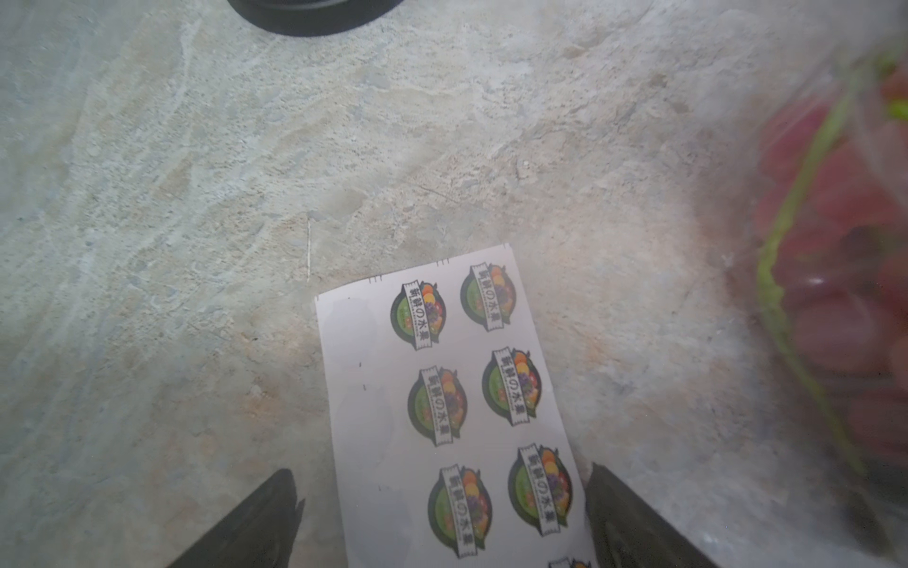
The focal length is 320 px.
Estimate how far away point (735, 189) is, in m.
0.110
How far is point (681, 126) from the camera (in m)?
0.117
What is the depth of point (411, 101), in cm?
13.1
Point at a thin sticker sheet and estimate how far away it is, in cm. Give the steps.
Position in the image: (461, 490)
Endpoints: (333, 446), (556, 404)
Apparent size = sqrt((556 - 333)^2 + (446 - 404)^2) = 227 px
True size: about 7.3 cm
Depth = focal length * true size / apparent size = 320 * 7.3 / 227 = 10.3 cm
